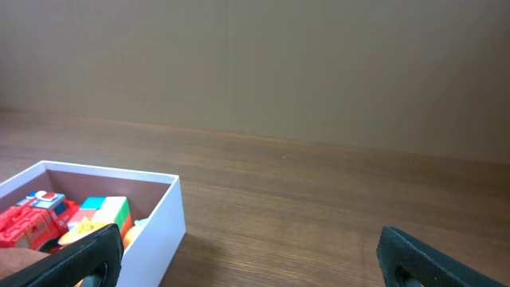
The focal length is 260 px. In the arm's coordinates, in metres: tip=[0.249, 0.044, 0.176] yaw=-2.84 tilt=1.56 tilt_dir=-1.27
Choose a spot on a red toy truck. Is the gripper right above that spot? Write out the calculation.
Red toy truck: pixel (34, 220)
Spot straight below the gripper: below the picture
Error right in the picture ≈ -0.227 m
Error up in the picture ≈ 0.136 m
Picture right, in the arm's axes = (cos(yaw), sin(yaw)) = (cos(-2.84), sin(-2.84)) = (-0.955, -0.297)
Picture up, in the arm's axes = (-sin(yaw), cos(yaw)) = (0.297, -0.955)
Move = error right × picture right + error up × picture up = -0.227 × (-0.955, -0.297) + 0.136 × (0.297, -0.955) = (0.257, -0.062) m
New position = tip + move = (0.249, 0.044) + (0.257, -0.062) = (0.506, -0.018) m
Distance to move = √(0.257² + (-0.062)²) = 0.264 m
Lined up (within 0.02 m)? 0.264 ≥ 0.02, so no
